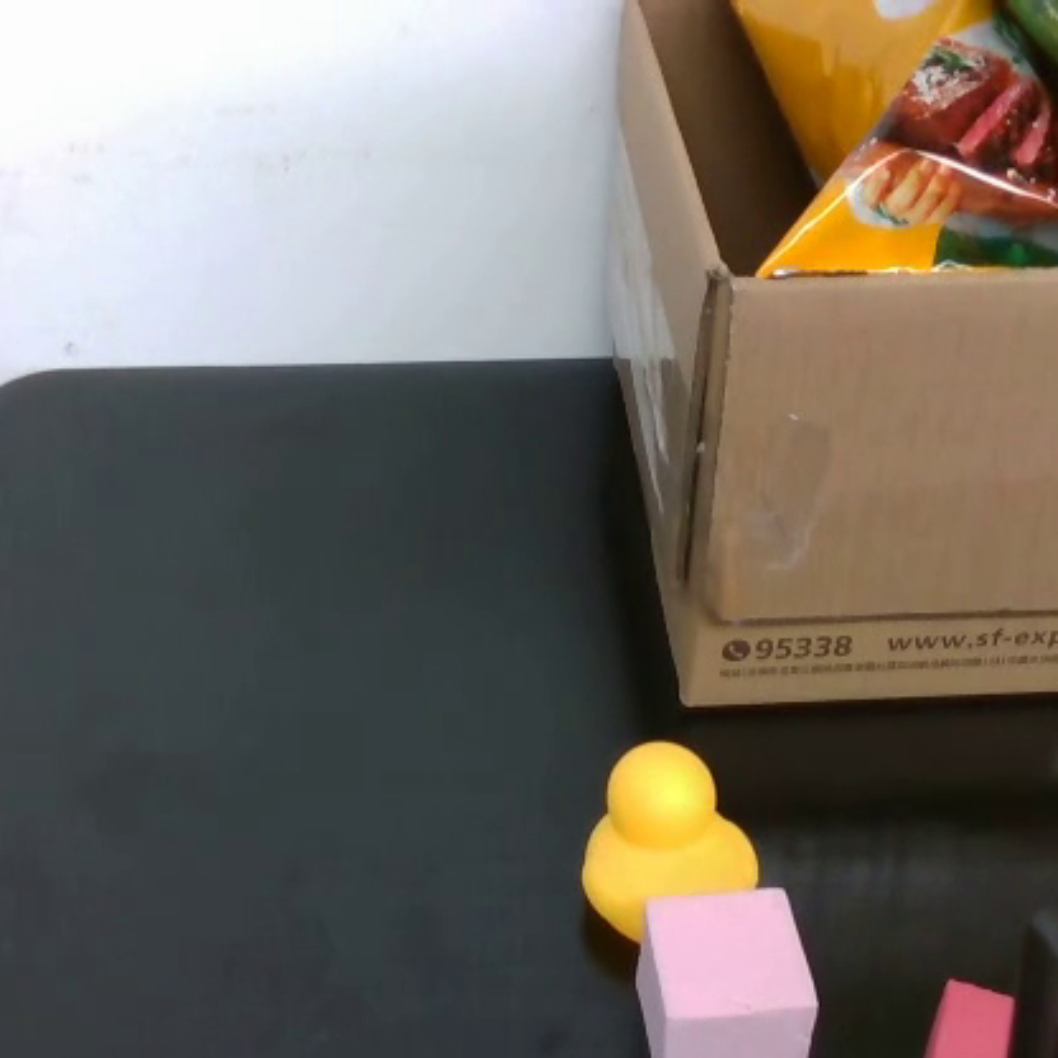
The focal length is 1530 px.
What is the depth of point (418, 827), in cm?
43.7
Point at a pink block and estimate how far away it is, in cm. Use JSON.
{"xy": [723, 980], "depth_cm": 36.0}
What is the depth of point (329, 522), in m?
0.551
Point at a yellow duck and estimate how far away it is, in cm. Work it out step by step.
Location: (659, 845)
Edges: (583, 869), (716, 807)
Size in the image = sqrt((716 - 583)**2 + (869 - 807)**2) = 147 px
True size ~ 4.0 cm
Distance from the camera = focal length * true size / size in the image = 1530 * 4.0 / 147 = 41.6 cm
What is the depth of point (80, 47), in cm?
54.5
